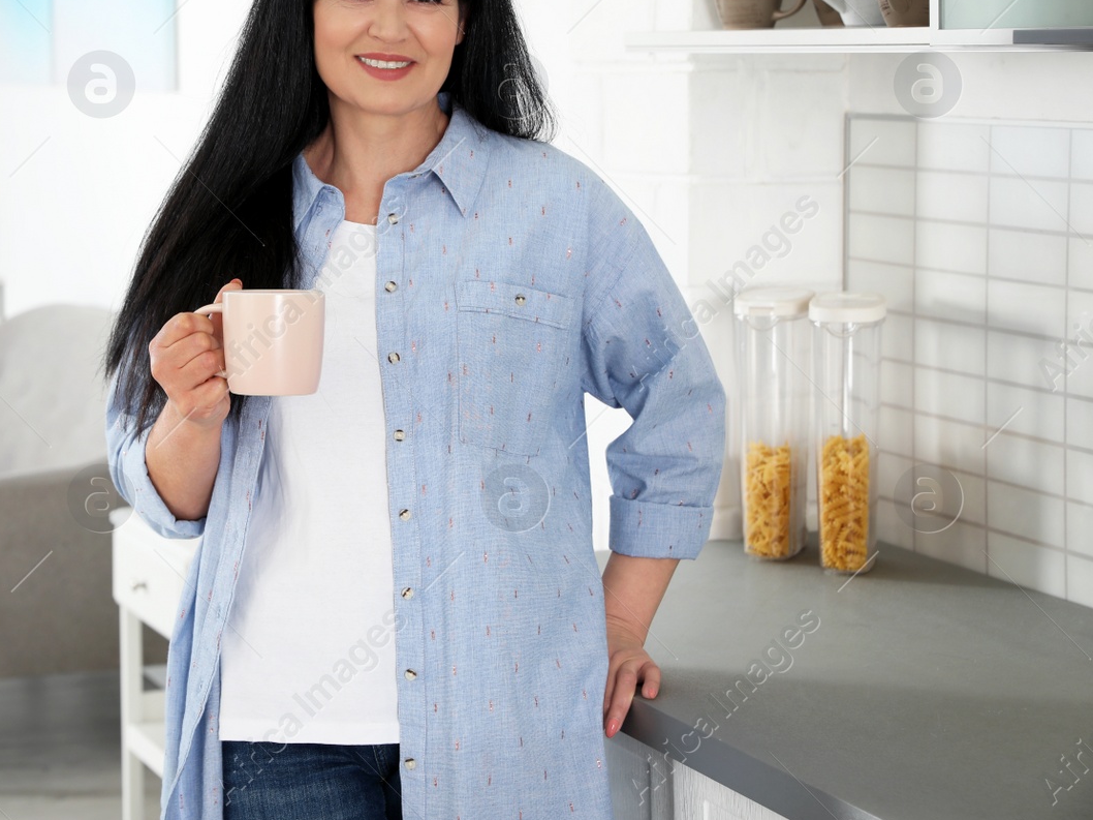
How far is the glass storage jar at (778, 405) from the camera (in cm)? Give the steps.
Endpoints: (773, 285), (764, 558)
Actual size ≈ 31.5 cm
Size in the image = sqrt((773 - 764)^2 + (558 - 285)^2) = 273 px
Focal length ≈ 1590 px
Distance from the camera = focal length * actual size / size in the image = 1590 * 31.5 / 273 = 183.5 cm
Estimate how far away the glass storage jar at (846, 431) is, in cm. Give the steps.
Endpoints: (846, 292), (846, 572)
Actual size ≈ 31.6 cm
Size in the image = 572 - 292 = 280 px
Distance from the camera = focal length * actual size / size in the image = 1590 * 31.6 / 280 = 179.4 cm
